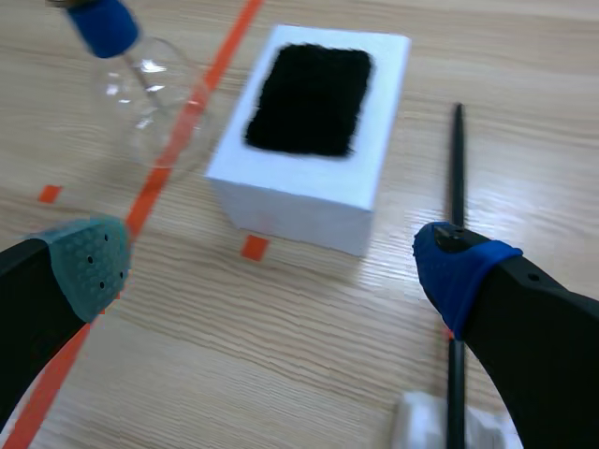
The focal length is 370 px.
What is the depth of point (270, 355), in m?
0.26
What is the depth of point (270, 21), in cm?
41.8
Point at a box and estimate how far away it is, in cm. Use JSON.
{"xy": [314, 200], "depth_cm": 22.4}
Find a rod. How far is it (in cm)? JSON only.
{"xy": [456, 357], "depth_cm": 23.0}
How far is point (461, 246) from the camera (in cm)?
9.0
